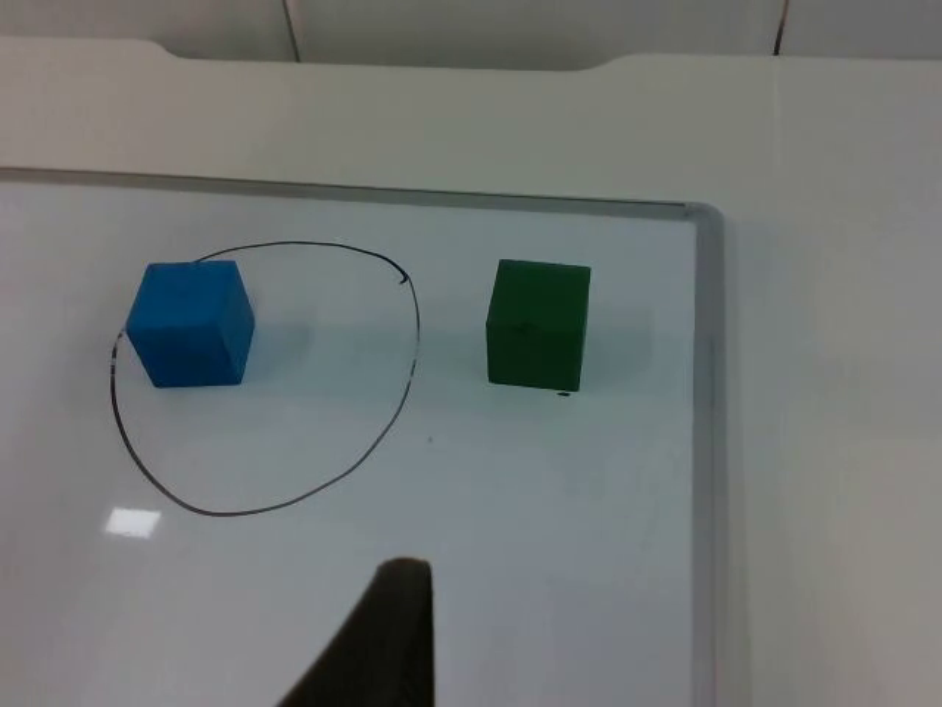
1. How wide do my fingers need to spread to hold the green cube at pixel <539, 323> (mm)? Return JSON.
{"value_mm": 49}
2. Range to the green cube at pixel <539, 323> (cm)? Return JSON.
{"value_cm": 45.1}
